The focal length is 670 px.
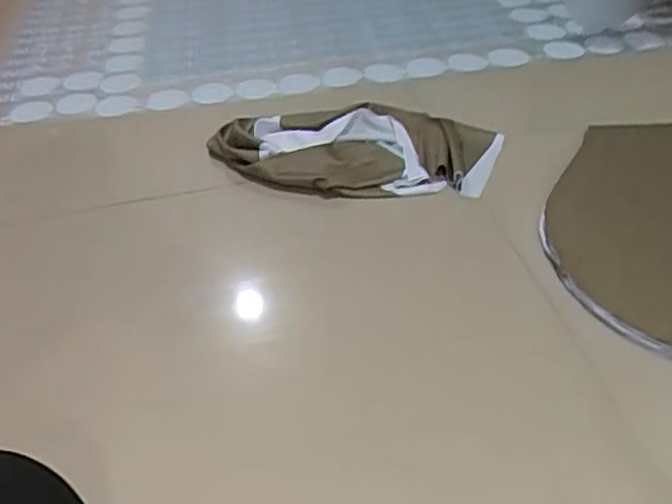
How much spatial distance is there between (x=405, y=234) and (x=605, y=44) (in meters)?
0.521

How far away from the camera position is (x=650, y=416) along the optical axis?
581 millimetres

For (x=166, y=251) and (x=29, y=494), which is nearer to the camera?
(x=29, y=494)

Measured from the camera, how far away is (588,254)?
680mm

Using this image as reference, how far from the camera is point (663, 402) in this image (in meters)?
0.583

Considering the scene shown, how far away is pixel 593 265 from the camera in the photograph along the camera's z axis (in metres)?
0.670

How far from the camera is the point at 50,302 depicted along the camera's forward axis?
1040 millimetres

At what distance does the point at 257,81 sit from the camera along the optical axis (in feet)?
3.500

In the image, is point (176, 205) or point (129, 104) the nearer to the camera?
point (176, 205)

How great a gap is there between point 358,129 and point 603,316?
42.0 centimetres

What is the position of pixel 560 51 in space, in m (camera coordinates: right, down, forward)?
(0.354, -0.317, 1.056)

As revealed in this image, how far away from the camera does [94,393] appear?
1104mm

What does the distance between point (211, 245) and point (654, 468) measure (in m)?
0.576

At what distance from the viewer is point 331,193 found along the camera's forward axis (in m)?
0.801

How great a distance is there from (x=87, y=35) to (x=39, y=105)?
186mm

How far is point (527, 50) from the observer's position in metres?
1.060

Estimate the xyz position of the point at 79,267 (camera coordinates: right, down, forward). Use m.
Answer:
(-0.380, 0.023, 0.991)

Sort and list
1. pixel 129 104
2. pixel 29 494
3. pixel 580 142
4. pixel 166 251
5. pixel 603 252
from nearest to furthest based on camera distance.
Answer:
pixel 29 494, pixel 603 252, pixel 580 142, pixel 166 251, pixel 129 104

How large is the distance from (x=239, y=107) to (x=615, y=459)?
70.4cm

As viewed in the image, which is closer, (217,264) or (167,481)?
(217,264)

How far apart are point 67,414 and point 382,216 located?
651mm

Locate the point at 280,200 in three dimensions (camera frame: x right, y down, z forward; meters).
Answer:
(-0.068, -0.063, 0.830)

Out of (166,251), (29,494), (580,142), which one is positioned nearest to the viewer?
(29,494)
